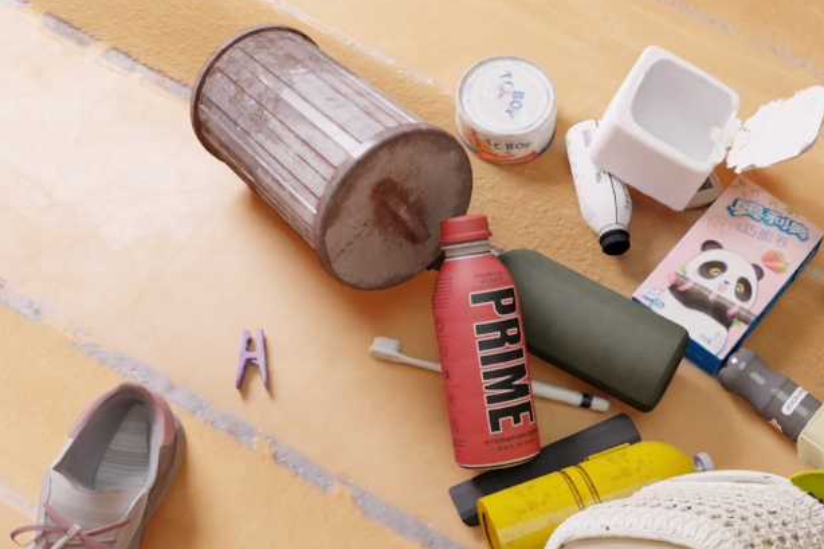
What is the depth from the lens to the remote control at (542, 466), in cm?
89.8
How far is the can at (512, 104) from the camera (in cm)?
103.1
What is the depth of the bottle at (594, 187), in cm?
100.2
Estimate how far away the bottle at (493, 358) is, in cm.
87.4
